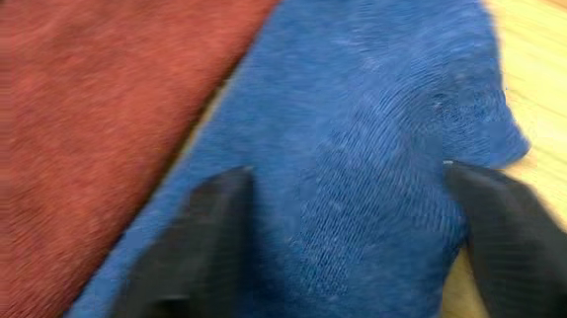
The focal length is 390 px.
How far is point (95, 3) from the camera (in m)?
0.125
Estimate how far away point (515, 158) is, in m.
0.108
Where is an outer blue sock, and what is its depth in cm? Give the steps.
Pixel: (367, 82)
Edge pixels: (205, 127), (441, 288)
Span in pixels = sqrt((441 - 205)^2 + (288 - 127)^2) = 286 px
Actual span ≈ 7.1 cm
Depth = focal length * actual span / span in pixels = 390 * 7.1 / 286 = 9.7 cm
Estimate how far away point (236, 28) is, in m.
0.123
